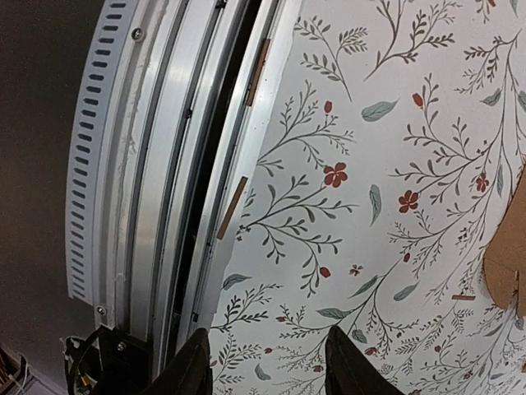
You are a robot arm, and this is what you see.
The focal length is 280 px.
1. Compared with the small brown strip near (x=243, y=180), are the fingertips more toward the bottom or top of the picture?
bottom
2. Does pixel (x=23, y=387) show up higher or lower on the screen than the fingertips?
lower
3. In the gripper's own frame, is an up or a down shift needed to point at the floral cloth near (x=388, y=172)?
up
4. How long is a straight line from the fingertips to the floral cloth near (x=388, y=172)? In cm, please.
15.4 cm
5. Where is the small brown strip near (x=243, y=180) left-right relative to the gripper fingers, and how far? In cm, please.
left 1.6 cm
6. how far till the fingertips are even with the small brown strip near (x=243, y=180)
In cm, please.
13.3 cm
